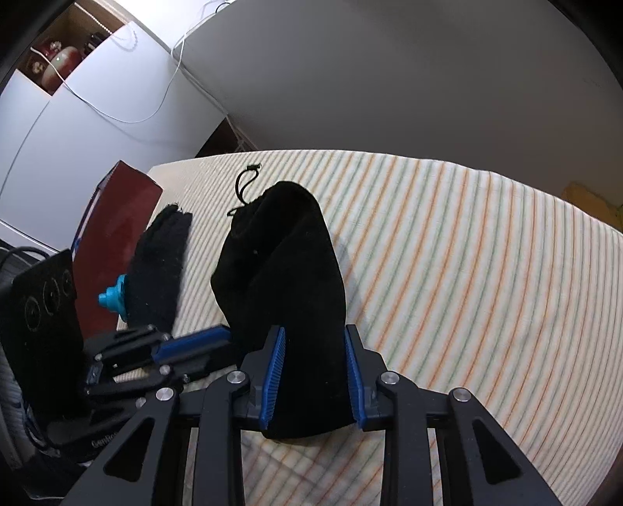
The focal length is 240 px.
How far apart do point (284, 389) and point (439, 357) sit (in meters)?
0.087

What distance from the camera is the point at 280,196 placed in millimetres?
143

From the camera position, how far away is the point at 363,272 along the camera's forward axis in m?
0.142

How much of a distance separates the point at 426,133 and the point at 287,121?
370 mm

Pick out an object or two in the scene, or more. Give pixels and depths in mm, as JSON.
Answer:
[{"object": "dark red box", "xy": [112, 234], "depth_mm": 260}, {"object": "striped bedsheet", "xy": [447, 249], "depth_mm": 123}]

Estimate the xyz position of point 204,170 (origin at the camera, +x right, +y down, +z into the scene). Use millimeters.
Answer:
(-145, -133, 278)

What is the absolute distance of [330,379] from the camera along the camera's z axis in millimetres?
111

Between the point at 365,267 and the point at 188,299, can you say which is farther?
the point at 188,299

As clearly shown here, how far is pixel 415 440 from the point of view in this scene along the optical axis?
0.155 feet

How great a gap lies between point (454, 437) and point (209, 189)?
0.981ft

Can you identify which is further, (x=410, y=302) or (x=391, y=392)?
(x=410, y=302)

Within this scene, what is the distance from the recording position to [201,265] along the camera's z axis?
0.690 feet

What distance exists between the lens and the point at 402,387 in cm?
6.8

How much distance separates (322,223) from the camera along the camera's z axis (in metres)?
0.133

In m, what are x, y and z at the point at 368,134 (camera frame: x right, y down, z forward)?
(0.133, -0.326, 0.501)

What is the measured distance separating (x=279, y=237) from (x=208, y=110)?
701 mm

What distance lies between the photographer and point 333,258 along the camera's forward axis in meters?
0.129

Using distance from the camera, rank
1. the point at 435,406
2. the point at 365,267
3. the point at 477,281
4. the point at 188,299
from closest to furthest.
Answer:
the point at 435,406, the point at 477,281, the point at 365,267, the point at 188,299
